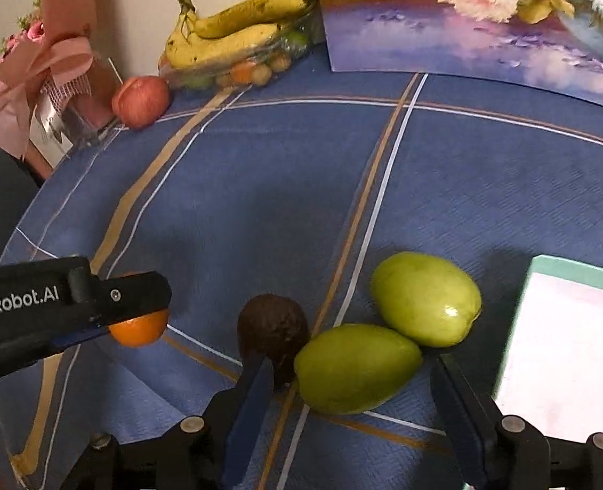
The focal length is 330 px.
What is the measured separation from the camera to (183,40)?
348mm

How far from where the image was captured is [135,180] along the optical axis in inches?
12.22

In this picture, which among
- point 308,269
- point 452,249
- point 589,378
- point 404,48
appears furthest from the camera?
point 404,48

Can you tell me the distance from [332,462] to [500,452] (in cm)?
8.9

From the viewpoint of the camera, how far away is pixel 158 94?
37.4 centimetres

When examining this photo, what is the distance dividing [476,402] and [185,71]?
0.422m

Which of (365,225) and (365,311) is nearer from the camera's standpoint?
(365,311)

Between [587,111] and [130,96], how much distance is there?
0.510 metres

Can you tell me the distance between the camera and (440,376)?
0.089 metres

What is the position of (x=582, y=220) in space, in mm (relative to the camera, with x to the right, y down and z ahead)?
(160, -19, 137)

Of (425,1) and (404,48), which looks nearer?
(425,1)

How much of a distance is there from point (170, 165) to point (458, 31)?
11.59 inches

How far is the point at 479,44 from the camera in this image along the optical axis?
0.727 feet

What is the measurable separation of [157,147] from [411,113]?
26.9 cm

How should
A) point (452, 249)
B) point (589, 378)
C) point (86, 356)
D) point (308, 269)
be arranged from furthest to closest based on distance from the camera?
point (86, 356) → point (308, 269) → point (452, 249) → point (589, 378)

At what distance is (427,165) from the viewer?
7.67 inches

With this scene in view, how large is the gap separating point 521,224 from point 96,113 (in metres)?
0.570

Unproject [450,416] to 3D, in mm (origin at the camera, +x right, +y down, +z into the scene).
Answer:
(43, 50, 79)

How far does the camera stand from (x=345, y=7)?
0.255 meters

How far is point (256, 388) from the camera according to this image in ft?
0.284

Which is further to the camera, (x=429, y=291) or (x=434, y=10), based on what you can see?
(x=434, y=10)

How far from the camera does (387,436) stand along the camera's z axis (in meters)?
0.121

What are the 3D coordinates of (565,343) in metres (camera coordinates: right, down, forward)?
(0.123, 0.044, 0.111)
